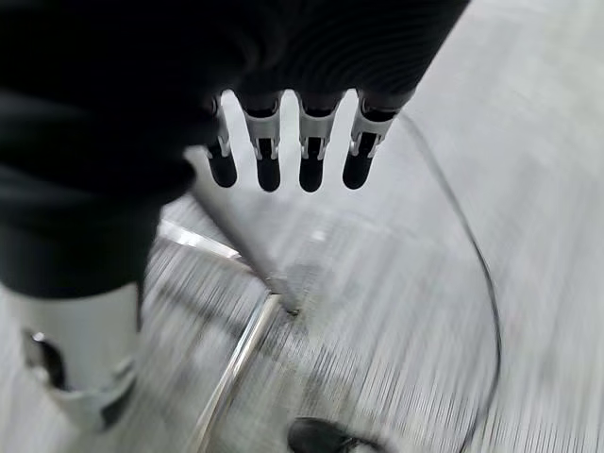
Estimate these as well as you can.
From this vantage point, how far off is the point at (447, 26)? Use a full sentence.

The range from the camera to the point at (447, 26) is 7.1 centimeters.

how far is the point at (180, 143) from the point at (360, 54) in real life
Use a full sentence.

The distance of the point at (360, 54) from the point at (180, 143) is about 5.4 centimeters.

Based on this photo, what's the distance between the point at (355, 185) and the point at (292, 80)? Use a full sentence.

The Euclidean distance from the point at (355, 185) to the point at (292, 80) measures 12.5 centimeters.

